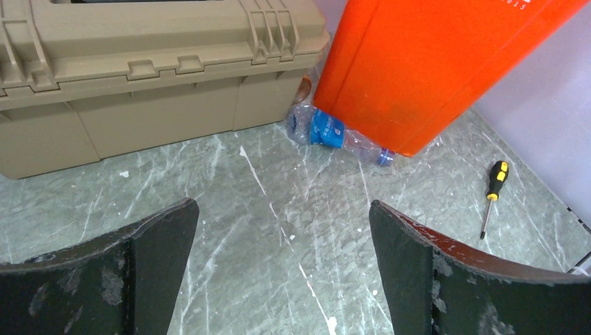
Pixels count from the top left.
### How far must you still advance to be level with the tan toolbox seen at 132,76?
18.5 cm

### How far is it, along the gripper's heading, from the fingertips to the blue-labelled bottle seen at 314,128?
30.0 cm

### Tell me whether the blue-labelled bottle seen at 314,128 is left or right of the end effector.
Right

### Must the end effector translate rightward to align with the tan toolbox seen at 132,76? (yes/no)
No

